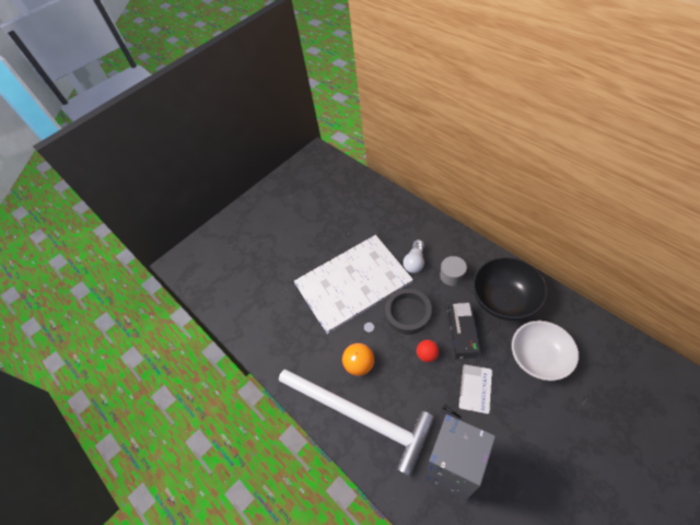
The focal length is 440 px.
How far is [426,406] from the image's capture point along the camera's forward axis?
841 millimetres

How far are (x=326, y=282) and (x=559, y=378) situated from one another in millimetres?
506

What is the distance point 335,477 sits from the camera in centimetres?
153.3

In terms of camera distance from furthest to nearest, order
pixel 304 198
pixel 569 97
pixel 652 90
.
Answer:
pixel 304 198 → pixel 569 97 → pixel 652 90

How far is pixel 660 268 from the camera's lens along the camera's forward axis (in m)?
0.99

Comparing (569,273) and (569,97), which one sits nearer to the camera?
(569,97)

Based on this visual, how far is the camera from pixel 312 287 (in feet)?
3.29

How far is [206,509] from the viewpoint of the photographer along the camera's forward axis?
152.5 cm

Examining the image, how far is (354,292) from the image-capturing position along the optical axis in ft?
3.22

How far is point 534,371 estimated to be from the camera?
846 millimetres

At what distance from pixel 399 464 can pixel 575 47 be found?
80.9cm

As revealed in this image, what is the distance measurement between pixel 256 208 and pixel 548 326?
75.3 cm

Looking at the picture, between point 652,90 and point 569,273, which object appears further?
point 569,273

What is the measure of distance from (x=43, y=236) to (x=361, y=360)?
2.23 meters

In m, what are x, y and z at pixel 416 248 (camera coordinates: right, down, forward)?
(0.149, -0.031, 0.998)

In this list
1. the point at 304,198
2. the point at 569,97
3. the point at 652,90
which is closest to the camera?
the point at 652,90

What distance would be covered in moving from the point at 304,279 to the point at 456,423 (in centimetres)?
50.2

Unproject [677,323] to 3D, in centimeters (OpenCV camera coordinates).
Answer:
(78.3, 14.5, 105.8)

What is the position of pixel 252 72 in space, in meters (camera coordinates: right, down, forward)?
(-0.224, -0.434, 1.012)

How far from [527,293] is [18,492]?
1365 mm

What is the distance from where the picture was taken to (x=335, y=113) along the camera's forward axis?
2609 millimetres

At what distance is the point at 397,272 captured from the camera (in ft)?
3.27

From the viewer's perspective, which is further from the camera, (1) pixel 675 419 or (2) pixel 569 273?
(2) pixel 569 273
